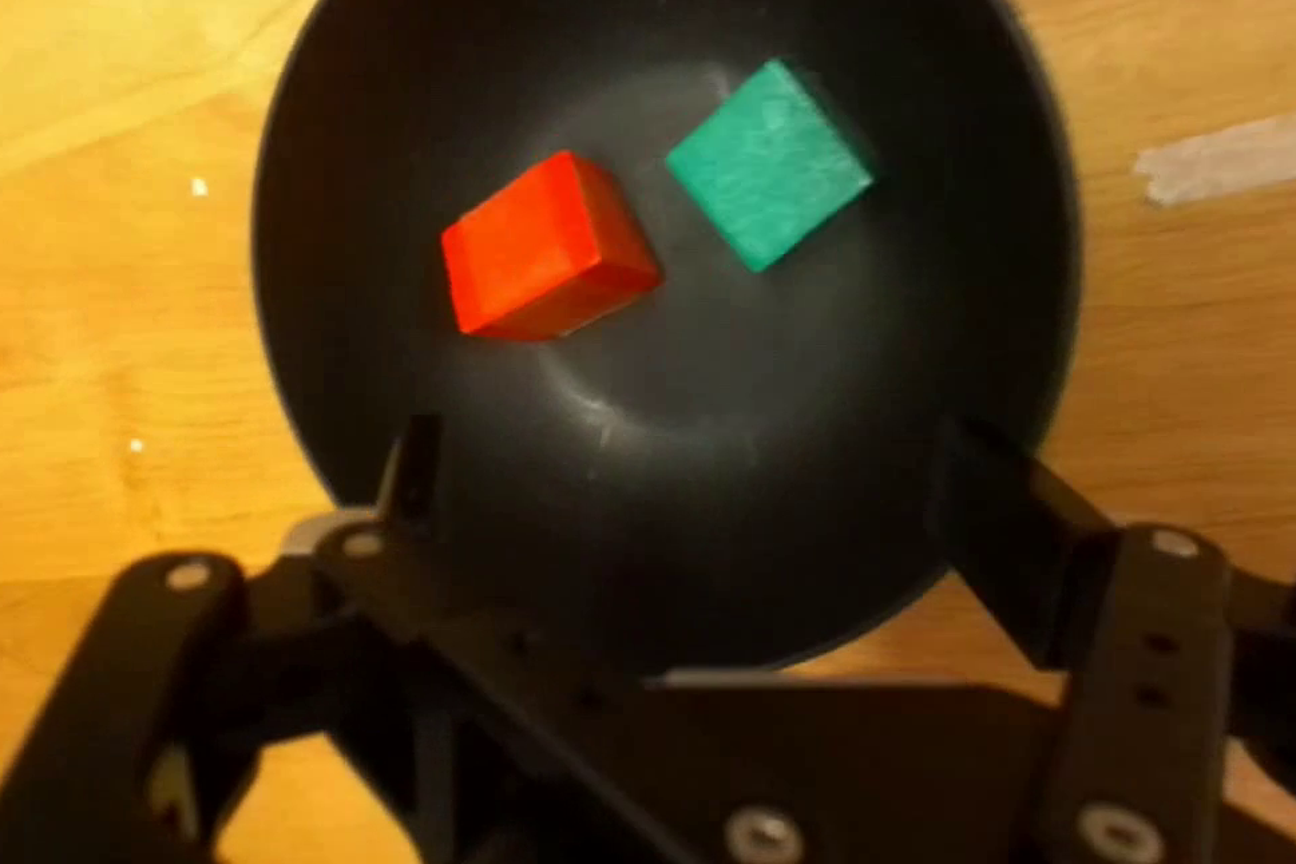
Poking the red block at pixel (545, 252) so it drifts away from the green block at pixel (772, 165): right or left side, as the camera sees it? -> right
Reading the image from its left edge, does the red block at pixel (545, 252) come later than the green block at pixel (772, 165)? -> no
